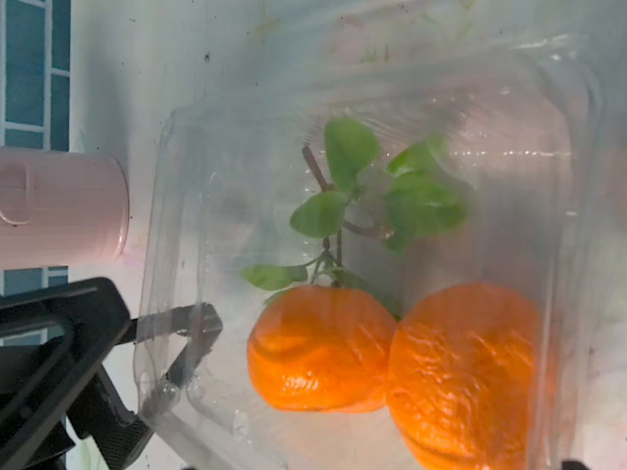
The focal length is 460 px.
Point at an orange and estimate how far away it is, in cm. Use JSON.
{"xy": [468, 334], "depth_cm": 14.2}
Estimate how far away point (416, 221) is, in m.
0.193
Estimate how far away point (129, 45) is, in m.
0.385
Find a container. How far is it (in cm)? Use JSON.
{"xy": [50, 199], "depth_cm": 34.4}
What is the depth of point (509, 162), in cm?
17.1
